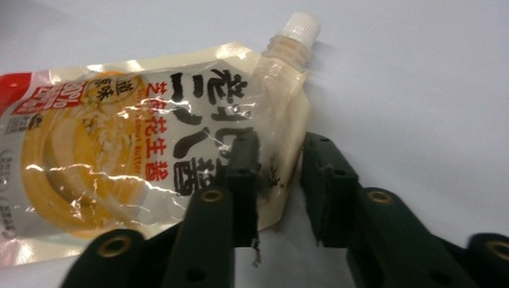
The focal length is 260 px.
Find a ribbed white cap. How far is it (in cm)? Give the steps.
Location: (301, 29)
Edges: (288, 21), (317, 35)
Apparent size = sqrt((317 - 288)^2 + (35 - 21)^2) = 32 px
Actual size: about 1.6 cm
Depth = focal length * actual size / apparent size = 260 * 1.6 / 32 = 13.0 cm
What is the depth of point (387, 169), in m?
0.109
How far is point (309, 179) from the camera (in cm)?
8.6
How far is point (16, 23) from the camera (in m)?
0.178
